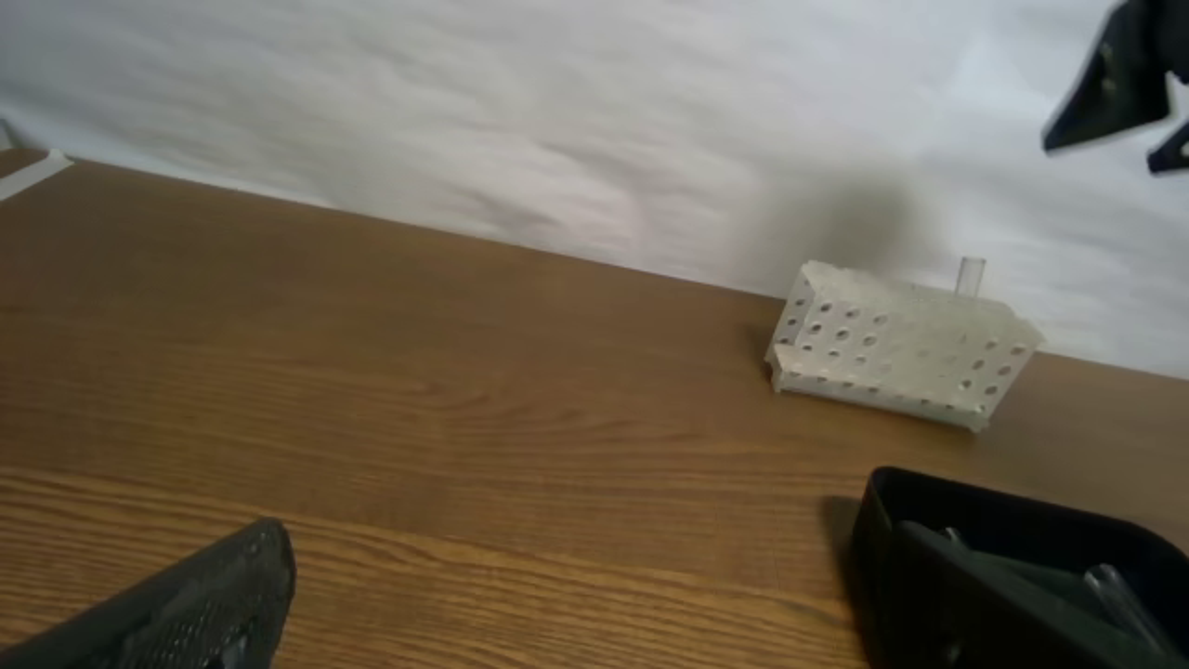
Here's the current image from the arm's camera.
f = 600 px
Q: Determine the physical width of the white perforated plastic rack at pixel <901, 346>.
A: 10.2cm, roughly.
